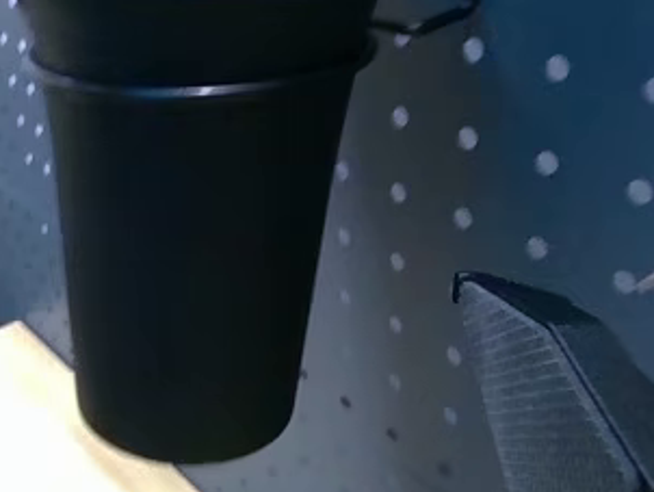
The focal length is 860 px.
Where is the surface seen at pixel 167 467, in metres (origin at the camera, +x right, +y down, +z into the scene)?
(-0.090, 0.126, 0.474)

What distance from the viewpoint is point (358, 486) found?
34.0 centimetres

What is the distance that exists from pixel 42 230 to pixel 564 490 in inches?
17.86

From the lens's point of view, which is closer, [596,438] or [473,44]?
[596,438]

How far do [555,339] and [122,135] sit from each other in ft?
0.321

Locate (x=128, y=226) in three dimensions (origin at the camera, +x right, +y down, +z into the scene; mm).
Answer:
(-42, -4, 179)

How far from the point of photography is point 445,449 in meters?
0.294

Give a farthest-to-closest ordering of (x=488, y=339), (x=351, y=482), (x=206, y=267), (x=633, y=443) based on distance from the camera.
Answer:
(x=351, y=482)
(x=206, y=267)
(x=488, y=339)
(x=633, y=443)

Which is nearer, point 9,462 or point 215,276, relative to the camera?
point 215,276

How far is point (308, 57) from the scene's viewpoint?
0.561 ft

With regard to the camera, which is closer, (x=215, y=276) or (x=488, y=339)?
(x=488, y=339)

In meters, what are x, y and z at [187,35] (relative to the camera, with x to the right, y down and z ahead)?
(-0.026, -0.039, 0.158)

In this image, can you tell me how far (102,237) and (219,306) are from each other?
30 millimetres

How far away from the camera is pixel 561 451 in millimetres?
101

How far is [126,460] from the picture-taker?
1.569ft

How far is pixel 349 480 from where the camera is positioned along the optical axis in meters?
0.344

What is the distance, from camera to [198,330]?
0.190m

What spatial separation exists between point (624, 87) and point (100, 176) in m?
0.118

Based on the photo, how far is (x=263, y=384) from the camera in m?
0.206

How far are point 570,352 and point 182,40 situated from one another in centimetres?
9.2

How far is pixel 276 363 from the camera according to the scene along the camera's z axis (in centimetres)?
20.7

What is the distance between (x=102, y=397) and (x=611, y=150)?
0.438 feet

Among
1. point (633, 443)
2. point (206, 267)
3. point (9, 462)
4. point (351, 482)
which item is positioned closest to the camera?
point (633, 443)
